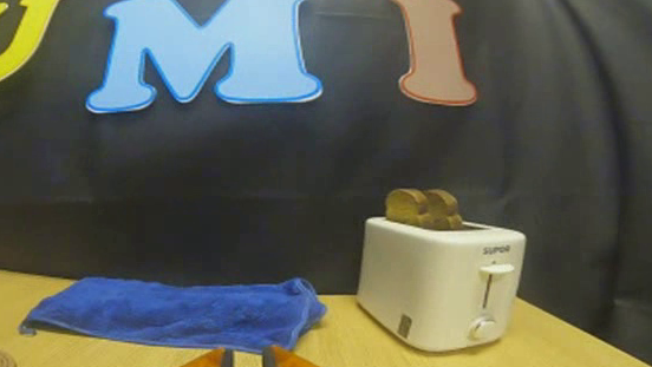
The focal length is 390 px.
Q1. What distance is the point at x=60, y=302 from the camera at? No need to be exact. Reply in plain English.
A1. In camera coordinates, the point at x=60, y=302 has a depth of 34 cm.

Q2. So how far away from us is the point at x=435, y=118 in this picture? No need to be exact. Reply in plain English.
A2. In this image, the depth of the point at x=435, y=118 is roughly 59 cm.

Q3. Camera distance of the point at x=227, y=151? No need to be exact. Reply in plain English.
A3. The point at x=227, y=151 lies at roughly 55 cm from the camera.

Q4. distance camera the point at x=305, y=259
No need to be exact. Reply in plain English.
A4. The point at x=305, y=259 lies at roughly 58 cm from the camera.

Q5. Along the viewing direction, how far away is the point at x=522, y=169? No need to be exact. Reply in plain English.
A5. The estimated depth of the point at x=522, y=169 from the camera is 61 cm.

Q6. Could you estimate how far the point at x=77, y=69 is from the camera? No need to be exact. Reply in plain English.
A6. The point at x=77, y=69 has a depth from the camera of 52 cm.

